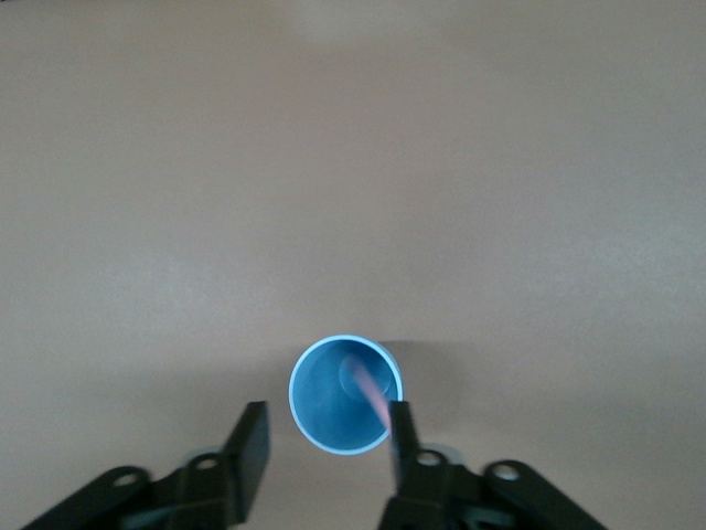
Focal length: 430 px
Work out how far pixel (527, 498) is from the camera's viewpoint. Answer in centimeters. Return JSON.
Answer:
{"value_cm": 9.6}
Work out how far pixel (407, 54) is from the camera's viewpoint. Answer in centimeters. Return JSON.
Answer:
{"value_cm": 40.4}
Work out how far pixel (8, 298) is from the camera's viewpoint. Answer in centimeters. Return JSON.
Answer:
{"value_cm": 44.9}
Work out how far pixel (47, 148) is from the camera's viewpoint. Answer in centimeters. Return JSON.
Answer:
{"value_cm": 46.0}
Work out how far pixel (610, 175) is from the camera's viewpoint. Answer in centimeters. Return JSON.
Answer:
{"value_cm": 36.5}
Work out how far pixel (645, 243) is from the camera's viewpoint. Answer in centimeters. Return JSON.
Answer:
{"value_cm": 35.5}
